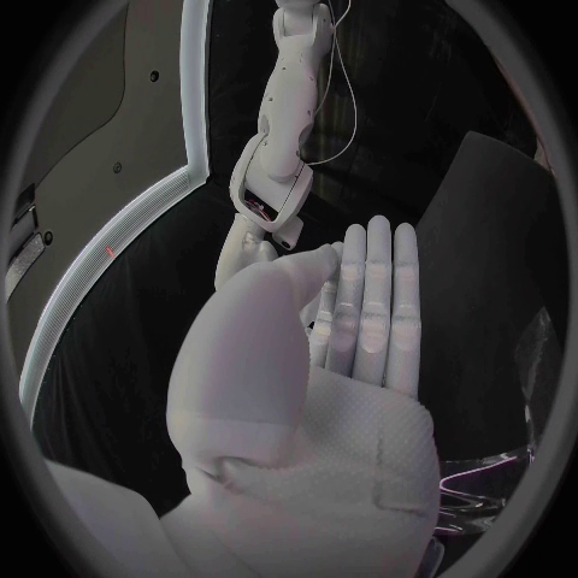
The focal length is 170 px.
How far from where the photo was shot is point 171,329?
72.2 centimetres

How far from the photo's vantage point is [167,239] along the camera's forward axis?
0.988 m

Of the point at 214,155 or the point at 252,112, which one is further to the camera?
the point at 214,155

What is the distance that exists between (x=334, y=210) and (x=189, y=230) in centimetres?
105.4

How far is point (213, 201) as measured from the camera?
123.1 cm

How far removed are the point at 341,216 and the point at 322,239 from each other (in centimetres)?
18.6

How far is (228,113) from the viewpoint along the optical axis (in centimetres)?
91.1

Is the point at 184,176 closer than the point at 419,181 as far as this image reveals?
No

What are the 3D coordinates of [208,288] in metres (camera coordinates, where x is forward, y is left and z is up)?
(0.873, 0.472, 0.008)

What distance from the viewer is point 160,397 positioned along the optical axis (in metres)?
0.559

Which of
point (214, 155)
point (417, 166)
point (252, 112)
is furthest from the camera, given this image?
point (214, 155)

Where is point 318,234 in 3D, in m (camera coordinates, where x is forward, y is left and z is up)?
(1.135, -0.198, 0.321)

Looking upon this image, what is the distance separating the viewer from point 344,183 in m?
0.896

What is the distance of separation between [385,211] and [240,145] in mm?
1113

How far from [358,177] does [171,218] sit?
140.3 cm

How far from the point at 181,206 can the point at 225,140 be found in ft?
1.938

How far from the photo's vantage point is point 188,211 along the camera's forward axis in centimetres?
114.5

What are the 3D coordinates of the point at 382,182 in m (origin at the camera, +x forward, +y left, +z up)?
(0.759, -0.515, 0.486)

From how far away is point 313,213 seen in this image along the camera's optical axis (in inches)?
45.15

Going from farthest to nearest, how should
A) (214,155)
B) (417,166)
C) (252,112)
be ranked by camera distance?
(214,155) > (252,112) > (417,166)

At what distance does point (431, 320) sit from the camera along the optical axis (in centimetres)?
24.5

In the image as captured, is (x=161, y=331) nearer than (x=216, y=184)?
Yes

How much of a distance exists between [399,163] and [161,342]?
1.448 m
